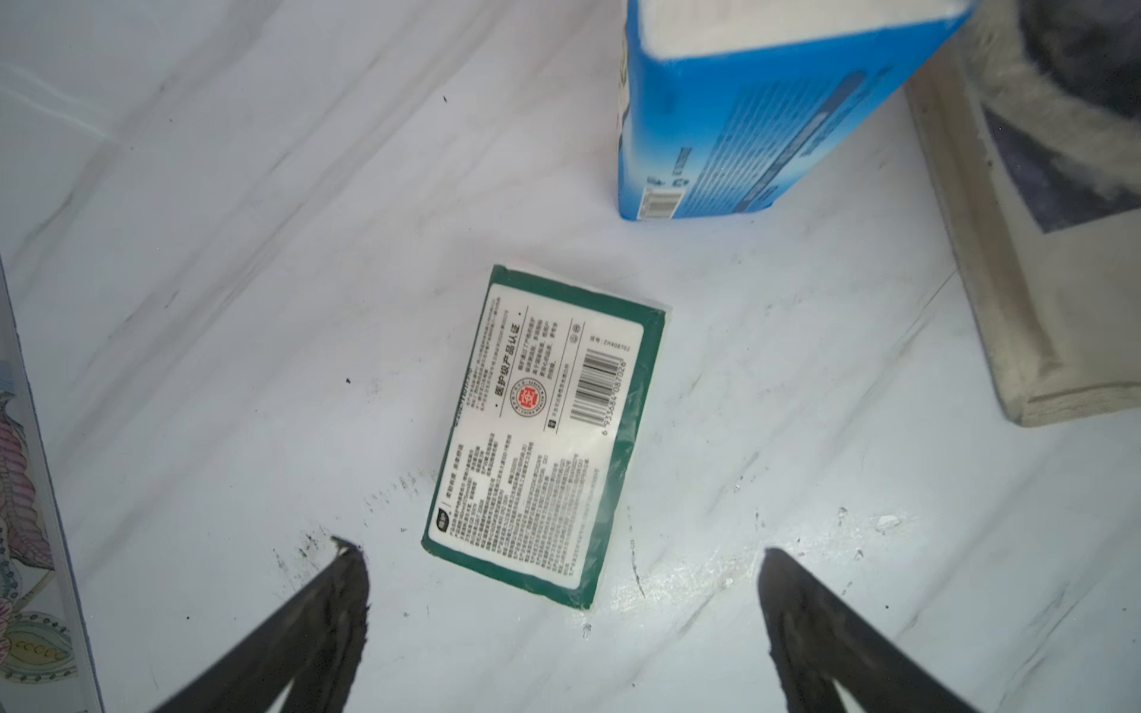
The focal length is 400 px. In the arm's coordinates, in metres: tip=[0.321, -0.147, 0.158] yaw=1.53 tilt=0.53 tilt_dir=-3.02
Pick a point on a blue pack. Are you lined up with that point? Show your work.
Blue pack: at (741, 125)
Where the gripper would land: (584, 473)
Offset right in the image ≈ 0.057 m
Offset up in the image ≈ 0.124 m
Image right, in the arm's axes = (cos(yaw), sin(yaw)) = (cos(1.53), sin(1.53)) = (0.041, 0.999)
Image up, in the arm's axes = (-sin(yaw), cos(yaw)) = (-0.999, 0.041)
Move = offset right · image right + offset up · image up = 0.057 · (0.041, 0.999) + 0.124 · (-0.999, 0.041) = (-0.122, 0.062) m
Target = tip + move = (0.321, -0.147) + (-0.122, 0.062) = (0.199, -0.085) m
Distance to move = √((-0.122)² + 0.062²) = 0.137 m
Lined up (within 0.02 m)? 0.137 ≥ 0.02, so no
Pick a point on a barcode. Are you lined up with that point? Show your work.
Barcode: at (598, 388)
Where the gripper would land: (584, 473)
Offset right in the image ≈ 0.006 m
Offset up in the image ≈ 0.037 m
Image right, in the arm's axes = (cos(yaw), sin(yaw)) = (cos(1.53), sin(1.53)) = (0.041, 0.999)
Image up, in the arm's axes = (-sin(yaw), cos(yaw)) = (-0.999, 0.041)
Move = offset right · image right + offset up · image up = 0.006 · (0.041, 0.999) + 0.037 · (-0.999, 0.041) = (-0.037, 0.008) m
Target = tip + move = (0.321, -0.147) + (-0.037, 0.008) = (0.284, -0.139) m
Distance to move = √((-0.037)² + 0.008²) = 0.038 m
Lined up (within 0.02 m)? 0.038 ≥ 0.02, so no
